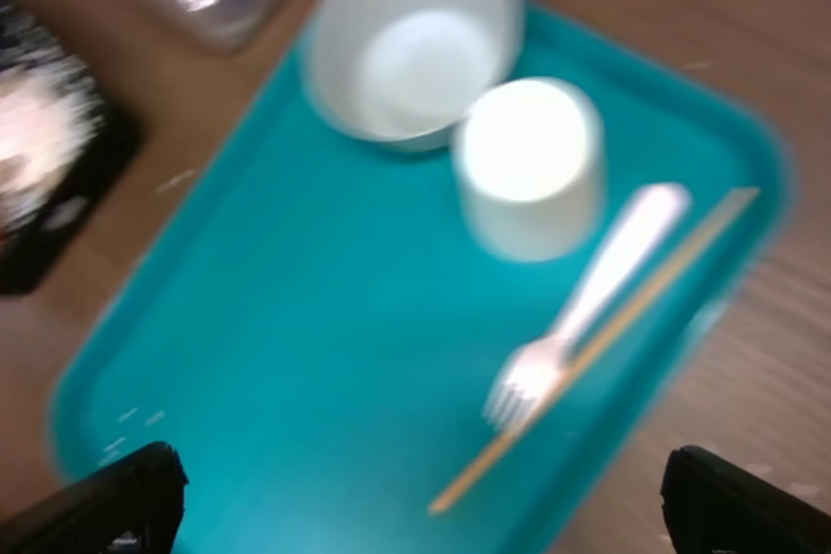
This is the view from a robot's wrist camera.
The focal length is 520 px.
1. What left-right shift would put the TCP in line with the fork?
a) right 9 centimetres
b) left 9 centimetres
a
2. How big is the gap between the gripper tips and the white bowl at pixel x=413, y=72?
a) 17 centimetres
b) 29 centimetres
b
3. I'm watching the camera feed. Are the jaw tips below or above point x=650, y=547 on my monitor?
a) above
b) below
a
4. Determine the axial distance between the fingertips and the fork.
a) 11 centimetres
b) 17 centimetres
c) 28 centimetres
b
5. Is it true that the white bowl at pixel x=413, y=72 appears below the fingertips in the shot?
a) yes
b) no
b
